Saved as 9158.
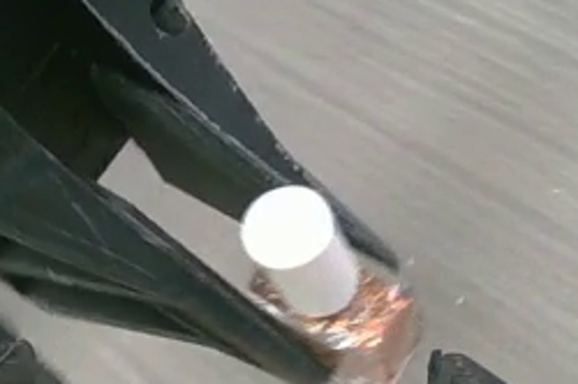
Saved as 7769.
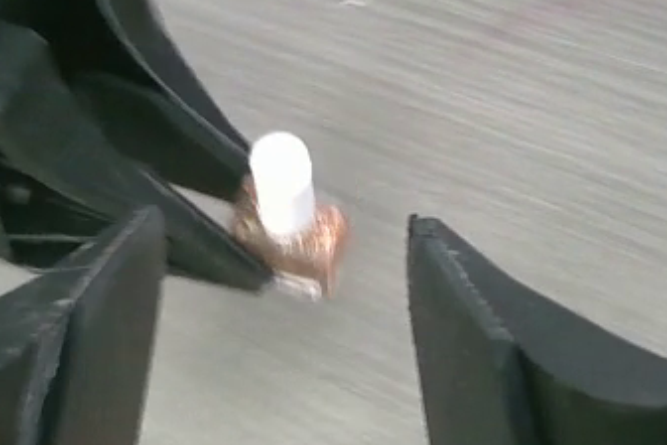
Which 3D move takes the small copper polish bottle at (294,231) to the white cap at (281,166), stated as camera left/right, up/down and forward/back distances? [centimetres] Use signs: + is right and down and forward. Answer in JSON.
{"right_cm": -0.4, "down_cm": -2.0, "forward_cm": -2.8}
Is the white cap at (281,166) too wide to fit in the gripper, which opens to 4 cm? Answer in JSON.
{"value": false}
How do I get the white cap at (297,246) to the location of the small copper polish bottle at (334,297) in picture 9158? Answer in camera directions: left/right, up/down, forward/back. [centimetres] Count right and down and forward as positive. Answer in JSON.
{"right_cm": 0.8, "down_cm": 0.9, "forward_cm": 1.6}
